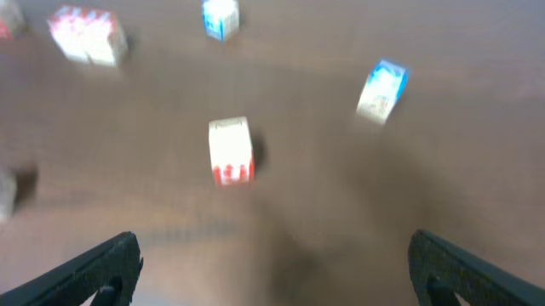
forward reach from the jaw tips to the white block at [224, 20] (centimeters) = 26.7
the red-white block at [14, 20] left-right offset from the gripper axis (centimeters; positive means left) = +30.3
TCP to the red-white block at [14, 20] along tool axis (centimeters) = 28.4
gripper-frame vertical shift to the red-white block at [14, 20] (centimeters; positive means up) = +7.8
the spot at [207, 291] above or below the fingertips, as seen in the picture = below
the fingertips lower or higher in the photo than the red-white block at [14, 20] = lower
